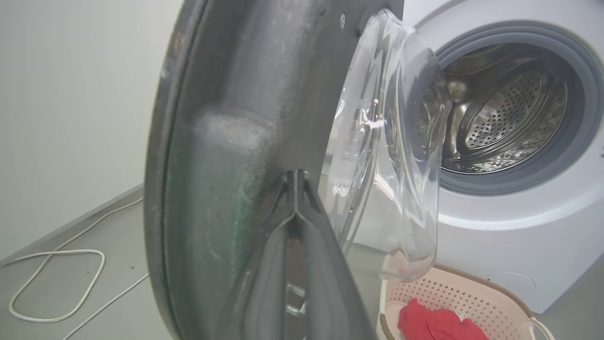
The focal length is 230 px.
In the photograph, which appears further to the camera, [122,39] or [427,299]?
[122,39]

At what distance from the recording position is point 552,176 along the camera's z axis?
1.459 feet

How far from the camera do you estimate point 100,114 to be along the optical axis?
0.740 meters

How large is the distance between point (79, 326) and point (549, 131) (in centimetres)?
116.1

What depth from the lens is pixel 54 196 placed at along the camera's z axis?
27.97 inches

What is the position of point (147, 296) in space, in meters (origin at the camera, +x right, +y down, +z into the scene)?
(-0.413, 0.363, 0.612)

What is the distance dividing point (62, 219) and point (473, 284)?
1.236 m

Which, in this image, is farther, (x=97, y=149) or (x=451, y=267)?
(x=97, y=149)

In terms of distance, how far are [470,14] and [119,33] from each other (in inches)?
36.46

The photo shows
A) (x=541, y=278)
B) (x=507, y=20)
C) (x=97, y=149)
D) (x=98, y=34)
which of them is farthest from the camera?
(x=97, y=149)

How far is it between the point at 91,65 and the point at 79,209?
492 millimetres

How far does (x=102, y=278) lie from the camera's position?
64.9cm

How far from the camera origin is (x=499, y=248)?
531 mm

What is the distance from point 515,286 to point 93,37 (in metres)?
1.340

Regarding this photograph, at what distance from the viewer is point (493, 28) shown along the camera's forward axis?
389 mm

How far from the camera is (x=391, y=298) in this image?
0.592 meters

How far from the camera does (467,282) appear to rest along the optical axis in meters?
0.529

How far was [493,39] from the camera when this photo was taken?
0.395m

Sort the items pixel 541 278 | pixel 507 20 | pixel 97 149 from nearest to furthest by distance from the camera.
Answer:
pixel 507 20
pixel 541 278
pixel 97 149

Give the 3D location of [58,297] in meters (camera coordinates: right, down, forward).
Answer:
(-0.660, 0.367, 0.591)

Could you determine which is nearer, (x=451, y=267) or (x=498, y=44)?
(x=498, y=44)

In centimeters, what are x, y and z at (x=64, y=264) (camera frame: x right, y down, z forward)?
(-73.1, 31.5, 68.2)

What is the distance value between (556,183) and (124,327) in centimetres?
102.6
